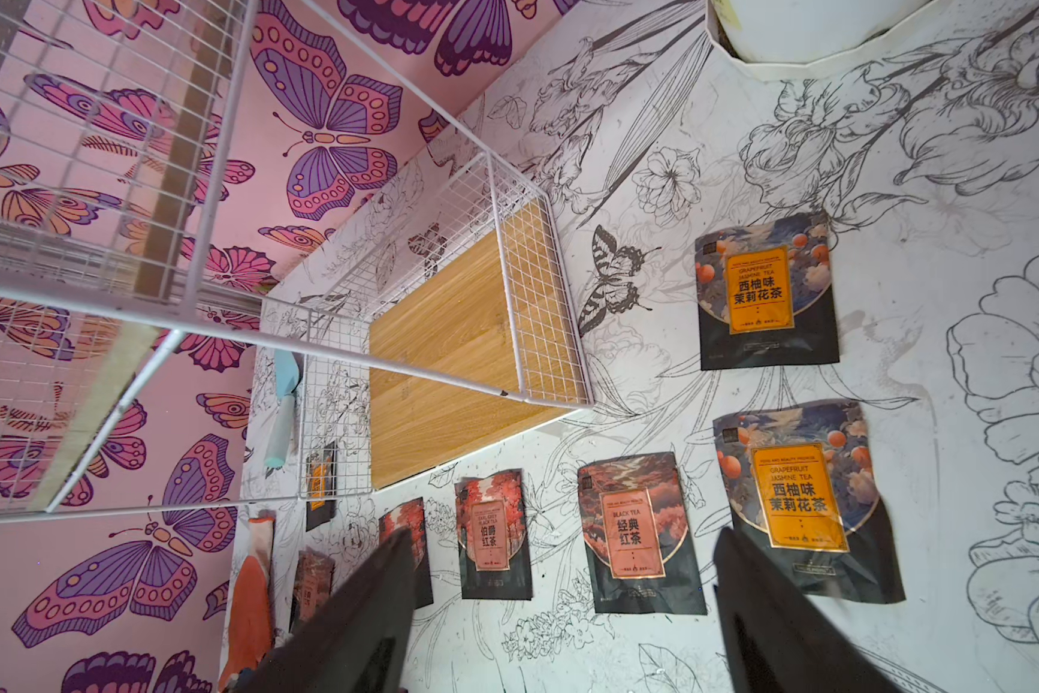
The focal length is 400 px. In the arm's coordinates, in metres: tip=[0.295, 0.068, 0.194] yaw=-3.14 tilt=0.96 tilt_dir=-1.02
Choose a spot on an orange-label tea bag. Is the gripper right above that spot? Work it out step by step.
Orange-label tea bag: pixel (627, 509)
Where the gripper would land: (750, 504)
Error right in the image ~ -0.080 m
Error up in the image ~ -0.007 m
Image right, in the arm's axes = (cos(yaw), sin(yaw)) = (cos(-3.14), sin(-3.14)) = (-1.000, -0.002)
Image up, in the arm's axes = (-sin(yaw), cos(yaw)) = (0.002, -1.000)
Move = error right * image right + error up * image up = -0.080 * (-1.000, -0.002) + (-0.007) * (0.002, -1.000) = (0.080, 0.007) m
Target = tip + move = (0.295, 0.068) + (0.080, 0.007) = (0.375, 0.075) m
Distance to move = sqrt(0.080**2 + 0.007**2) = 0.080 m
Lined up (within 0.02 m)? 0.080 >= 0.02, so no
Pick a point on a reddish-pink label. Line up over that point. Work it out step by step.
Reddish-pink label: pixel (487, 514)
Where the gripper would land: (750, 504)
Error right in the image ~ -0.218 m
Error up in the image ~ -0.020 m
Image right, in the arm's axes = (cos(yaw), sin(yaw)) = (cos(-3.14), sin(-3.14)) = (-1.000, -0.002)
Image up, in the arm's axes = (-sin(yaw), cos(yaw)) = (0.002, -1.000)
Move = error right * image right + error up * image up = -0.218 * (-1.000, -0.002) + (-0.020) * (0.002, -1.000) = (0.218, 0.020) m
Target = tip + move = (0.295, 0.068) + (0.218, 0.020) = (0.513, 0.088) m
Distance to move = sqrt(0.218**2 + 0.020**2) = 0.219 m
Lined up to begin with (within 0.02 m)? 0.219 >= 0.02, so no
